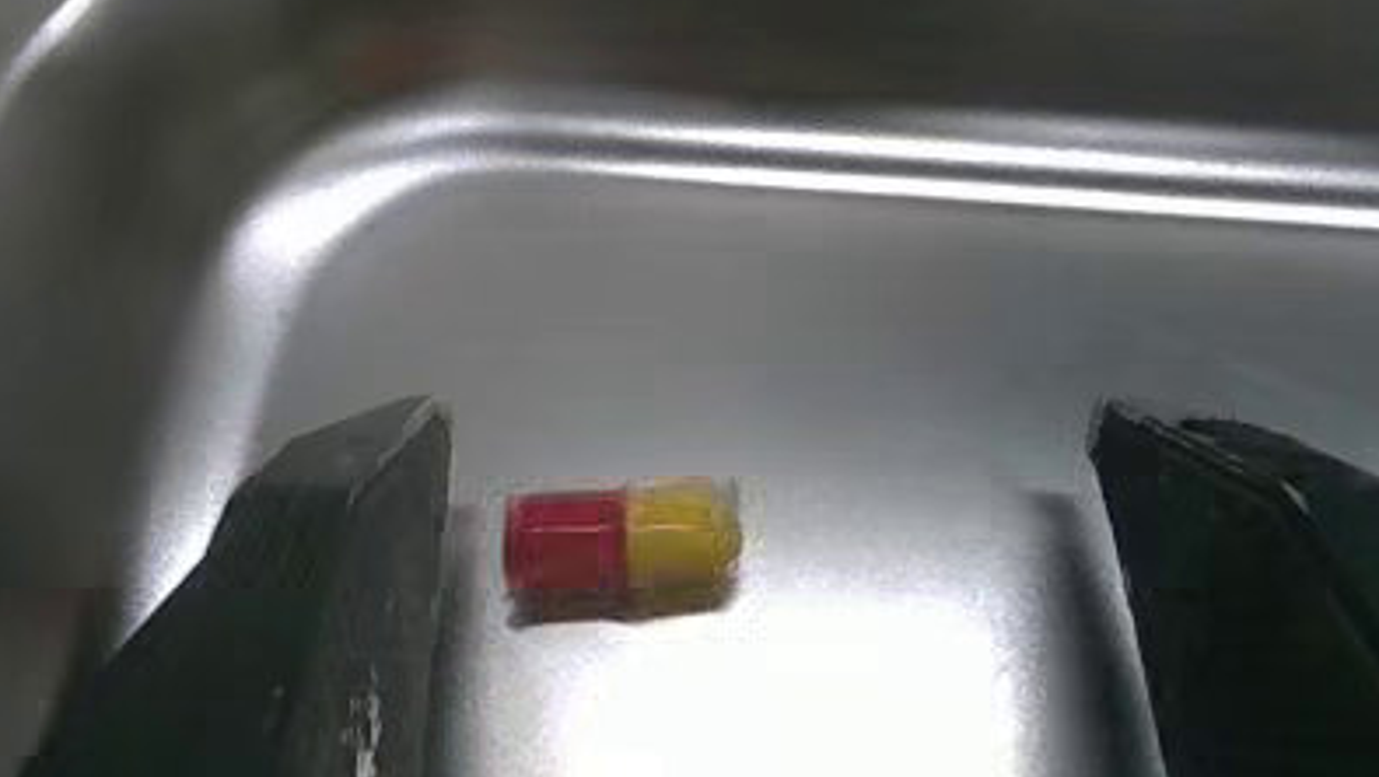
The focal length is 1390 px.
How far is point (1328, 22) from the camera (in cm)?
12.3
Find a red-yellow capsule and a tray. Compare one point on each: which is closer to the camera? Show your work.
Red-yellow capsule: pixel (649, 551), depth: about 10.6 cm
Tray: pixel (789, 134), depth: about 13.3 cm
Compare the depths: 10.6 < 13.3
Closer to the camera: red-yellow capsule
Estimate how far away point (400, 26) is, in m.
0.132
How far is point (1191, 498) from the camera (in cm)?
9.2
